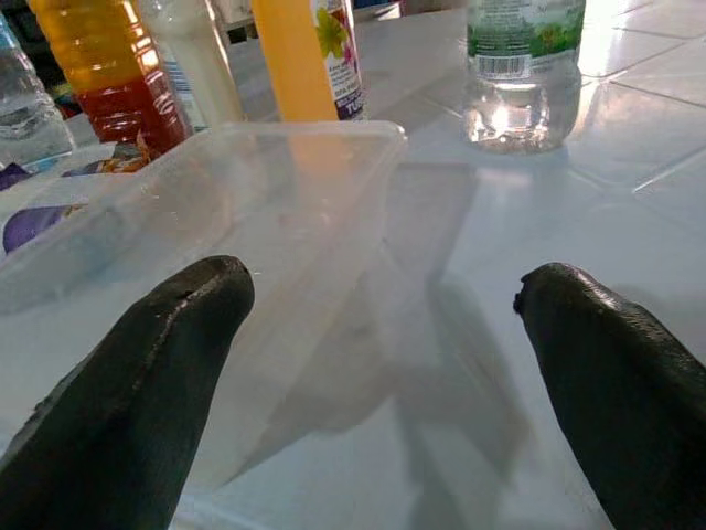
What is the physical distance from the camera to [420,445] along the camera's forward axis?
123mm

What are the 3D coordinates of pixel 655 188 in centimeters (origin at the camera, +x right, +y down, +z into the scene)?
(13.8, -3.3, 20.5)

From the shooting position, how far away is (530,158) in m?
0.250

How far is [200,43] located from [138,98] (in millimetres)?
76

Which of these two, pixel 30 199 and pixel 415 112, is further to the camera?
pixel 415 112

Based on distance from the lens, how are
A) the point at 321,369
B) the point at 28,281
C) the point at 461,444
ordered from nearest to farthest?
the point at 461,444 → the point at 321,369 → the point at 28,281

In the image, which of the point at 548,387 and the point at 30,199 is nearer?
the point at 548,387

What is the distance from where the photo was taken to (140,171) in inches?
9.54

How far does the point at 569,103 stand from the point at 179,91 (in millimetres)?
235

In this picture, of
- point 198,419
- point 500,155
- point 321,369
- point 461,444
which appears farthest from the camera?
point 500,155

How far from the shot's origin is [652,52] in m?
0.359

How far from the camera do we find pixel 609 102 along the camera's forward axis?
0.961 feet

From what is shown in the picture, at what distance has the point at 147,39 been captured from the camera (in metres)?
0.312

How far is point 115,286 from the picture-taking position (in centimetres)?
21.0

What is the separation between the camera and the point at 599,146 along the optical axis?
0.247m

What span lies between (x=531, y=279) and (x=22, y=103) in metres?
0.416

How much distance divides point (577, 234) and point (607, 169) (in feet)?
0.207

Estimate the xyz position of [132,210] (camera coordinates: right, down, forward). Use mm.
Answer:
(-111, -25, 225)

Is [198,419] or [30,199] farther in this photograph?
[30,199]

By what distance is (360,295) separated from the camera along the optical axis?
0.588 ft

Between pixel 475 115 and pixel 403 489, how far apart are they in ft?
0.691

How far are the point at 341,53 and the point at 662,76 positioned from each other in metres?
0.237

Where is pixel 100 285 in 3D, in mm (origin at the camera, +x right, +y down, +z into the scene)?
(-121, 12, 214)
